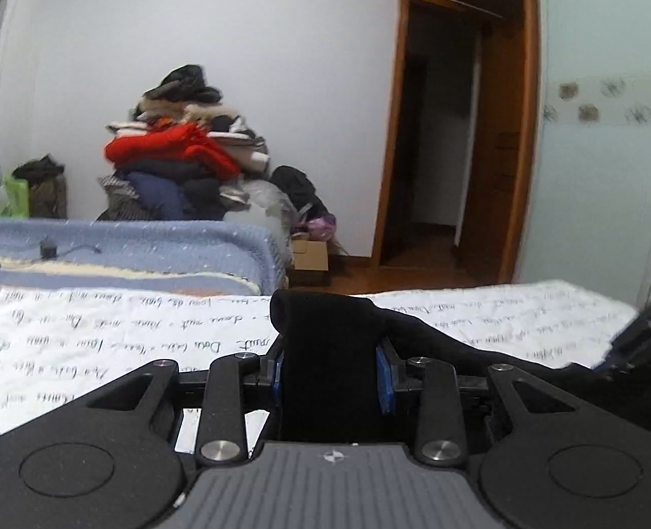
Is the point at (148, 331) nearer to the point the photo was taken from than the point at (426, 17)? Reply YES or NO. YES
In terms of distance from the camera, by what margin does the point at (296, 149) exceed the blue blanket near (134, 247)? Approximately 1.46 m
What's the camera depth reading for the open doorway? Approximately 3.59 m
